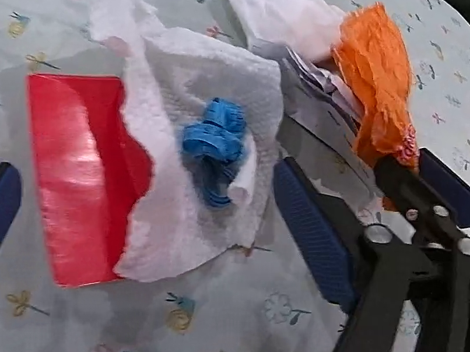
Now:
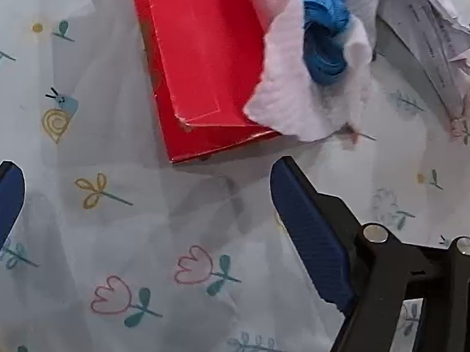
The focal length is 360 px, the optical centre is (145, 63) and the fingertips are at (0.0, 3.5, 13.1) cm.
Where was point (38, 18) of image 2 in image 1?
out of view
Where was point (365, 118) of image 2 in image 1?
[261, 232]
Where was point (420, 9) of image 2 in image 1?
[339, 116]
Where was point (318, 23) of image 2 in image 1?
[210, 156]
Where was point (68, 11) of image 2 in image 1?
out of view
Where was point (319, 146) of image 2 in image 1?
[211, 263]
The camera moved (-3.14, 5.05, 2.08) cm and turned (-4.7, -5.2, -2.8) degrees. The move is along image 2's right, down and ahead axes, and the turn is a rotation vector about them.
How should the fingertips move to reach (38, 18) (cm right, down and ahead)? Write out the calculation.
In image 1: out of view, so can't triangulate
Depth ~ 16.0 cm
Right of the camera ~ -4.9 cm
Down from the camera ~ -2.1 cm
Offset = (right, down, depth) - fingertips = (-4.9, -2.1, 16.0) - (0.0, 3.5, 13.1) = (-4.9, -5.6, 2.9) cm
Between the fingers? no
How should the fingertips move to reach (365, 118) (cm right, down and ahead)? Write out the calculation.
In image 1: (261, 232)
Lens distortion: too large to triangulate
Depth ~ 14.3 cm
Right of the camera ~ 10.2 cm
Down from the camera ~ 2.6 cm
Offset = (right, down, depth) - fingertips = (10.2, 2.6, 14.3) - (0.0, 3.5, 13.1) = (10.2, -0.9, 1.2) cm
Between the fingers? no
